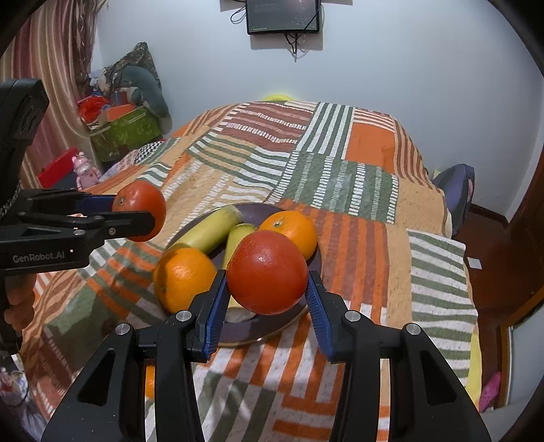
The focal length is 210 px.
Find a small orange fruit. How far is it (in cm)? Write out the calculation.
Location: (289, 223)
Opposite edges: (270, 215), (316, 244)
Apparent size = √((316 − 270)² + (244 − 215)²) = 54 px
True size ≈ 5.6 cm
Distance from the camera = focal length × true size / apparent size = 210 × 5.6 / 54 = 21.8 cm
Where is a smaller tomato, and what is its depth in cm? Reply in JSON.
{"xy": [138, 195], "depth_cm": 14.0}
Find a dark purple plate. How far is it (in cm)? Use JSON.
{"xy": [257, 329], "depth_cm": 16.9}
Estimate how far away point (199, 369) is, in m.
0.146
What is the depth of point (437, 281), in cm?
19.7
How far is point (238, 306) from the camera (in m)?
0.165
